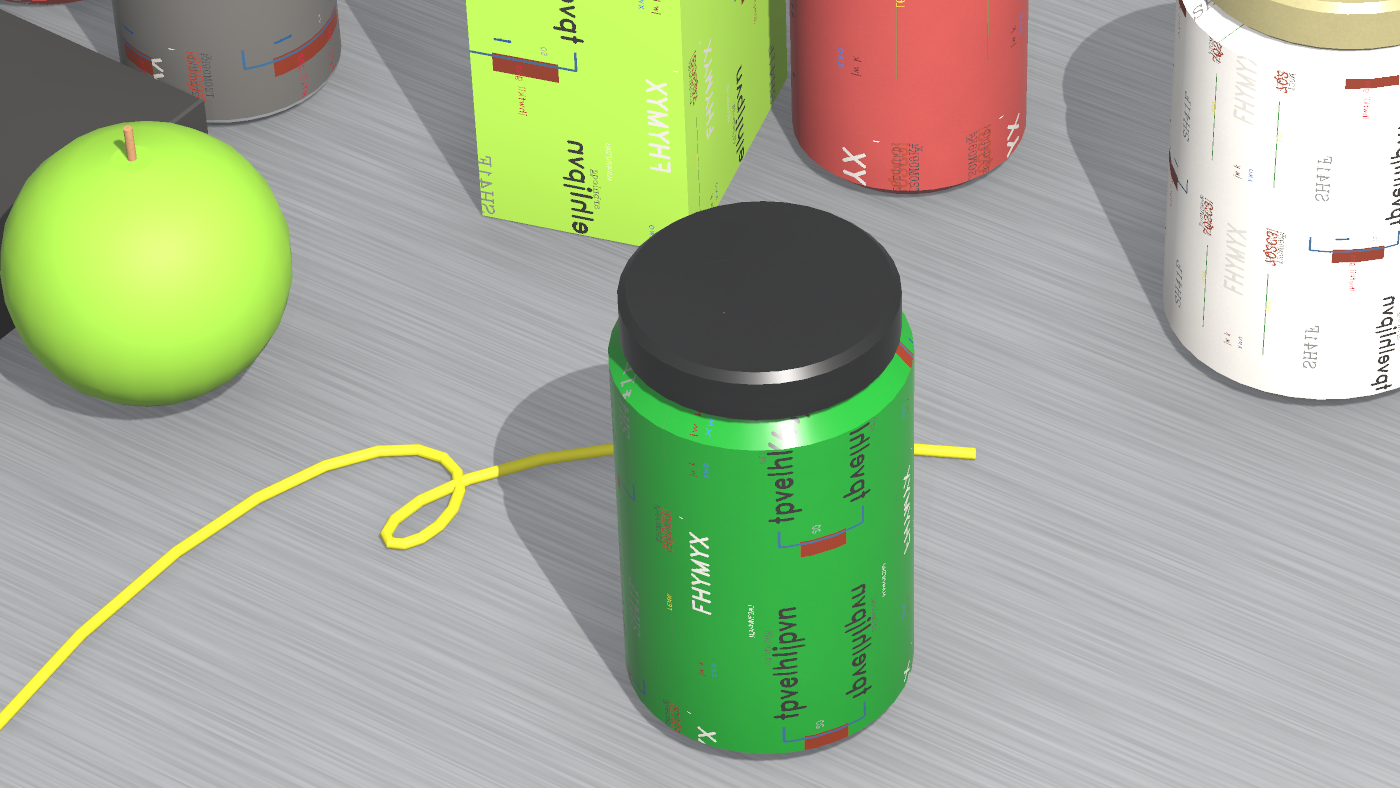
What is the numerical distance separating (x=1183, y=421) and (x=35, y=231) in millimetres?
313

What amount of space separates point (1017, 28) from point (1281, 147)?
13.2cm

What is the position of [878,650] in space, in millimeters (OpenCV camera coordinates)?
(44, 64, 1146)

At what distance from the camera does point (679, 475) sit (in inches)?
43.27

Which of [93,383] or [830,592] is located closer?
[830,592]

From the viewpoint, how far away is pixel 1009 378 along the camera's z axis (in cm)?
126.7

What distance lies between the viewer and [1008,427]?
1.25 metres

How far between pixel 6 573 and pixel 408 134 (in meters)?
0.21

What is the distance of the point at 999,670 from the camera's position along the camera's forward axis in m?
1.18

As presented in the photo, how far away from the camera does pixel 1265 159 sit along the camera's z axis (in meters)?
1.20

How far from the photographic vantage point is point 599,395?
1.27 metres

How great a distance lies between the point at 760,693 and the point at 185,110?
0.955 ft

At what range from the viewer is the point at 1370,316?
4.034ft

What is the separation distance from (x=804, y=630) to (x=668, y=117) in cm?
20.6

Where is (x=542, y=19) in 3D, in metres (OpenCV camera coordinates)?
(-0.043, -0.103, 1.272)

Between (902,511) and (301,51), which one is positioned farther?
(301,51)

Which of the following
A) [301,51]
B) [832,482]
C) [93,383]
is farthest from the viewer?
[301,51]

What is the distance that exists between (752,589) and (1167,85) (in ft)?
1.02

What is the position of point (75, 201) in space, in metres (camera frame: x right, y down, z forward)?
(-0.166, -0.051, 1.227)

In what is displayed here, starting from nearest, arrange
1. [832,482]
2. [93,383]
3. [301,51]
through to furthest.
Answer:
[832,482] → [93,383] → [301,51]

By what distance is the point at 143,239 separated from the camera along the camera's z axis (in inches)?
48.02

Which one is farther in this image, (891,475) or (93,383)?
(93,383)

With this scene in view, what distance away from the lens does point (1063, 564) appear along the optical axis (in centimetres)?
121.0
